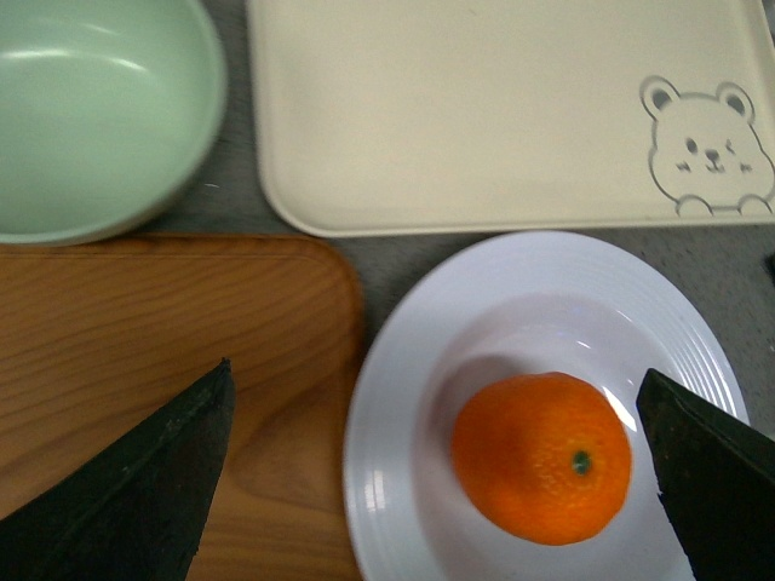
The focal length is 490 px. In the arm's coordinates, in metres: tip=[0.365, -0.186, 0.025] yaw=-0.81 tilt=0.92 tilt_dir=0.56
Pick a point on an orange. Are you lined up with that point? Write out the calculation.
Orange: at (540, 455)
Where the gripper would land if lowered straight down: (331, 438)
Error right in the image ≈ 0.070 m
Error up in the image ≈ -0.008 m
Image right, in the arm's axes = (cos(yaw), sin(yaw)) = (cos(-0.81), sin(-0.81)) = (0.689, -0.724)
Image up, in the arm's axes = (-sin(yaw), cos(yaw)) = (0.724, 0.689)
Move = error right × image right + error up × image up = 0.070 × (0.689, -0.724) + (-0.008) × (0.724, 0.689) = (0.042, -0.056) m
New position = tip + move = (0.365, -0.186) + (0.042, -0.056) = (0.407, -0.242) m
Distance to move = √(0.042² + (-0.056)²) = 0.070 m
Lined up (within 0.02 m)? 0.070 ≥ 0.02, so no
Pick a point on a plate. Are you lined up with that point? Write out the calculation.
Plate: at (394, 424)
Where the gripper would land if lowered straight down: (331, 438)
Error right in the image ≈ 0.023 m
Error up in the image ≈ 0.006 m
Image right, in the arm's axes = (cos(yaw), sin(yaw)) = (cos(-0.81), sin(-0.81)) = (0.689, -0.724)
Image up, in the arm's axes = (-sin(yaw), cos(yaw)) = (0.724, 0.689)
Move = error right × image right + error up × image up = 0.023 × (0.689, -0.724) + 0.006 × (0.724, 0.689) = (0.020, -0.013) m
New position = tip + move = (0.365, -0.186) + (0.020, -0.013) = (0.385, -0.199) m
Distance to move = √(0.020² + (-0.013)²) = 0.024 m
Lined up (within 0.02 m)? 0.024 ≥ 0.02, so no
